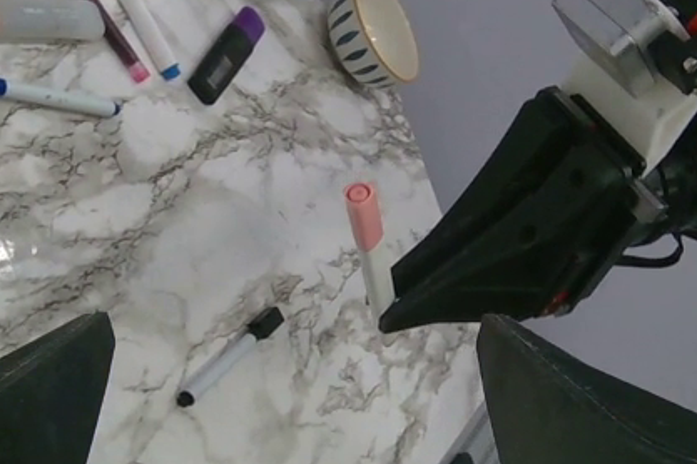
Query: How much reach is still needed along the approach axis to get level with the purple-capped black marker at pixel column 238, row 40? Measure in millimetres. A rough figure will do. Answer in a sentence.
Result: Along the tool axis, the purple-capped black marker at pixel column 238, row 40 sits beyond the tool tip by 348 mm.
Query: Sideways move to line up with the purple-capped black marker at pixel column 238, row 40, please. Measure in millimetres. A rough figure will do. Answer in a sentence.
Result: Lining my fingers up with the purple-capped black marker at pixel column 238, row 40 takes a sideways move of 56 mm left.
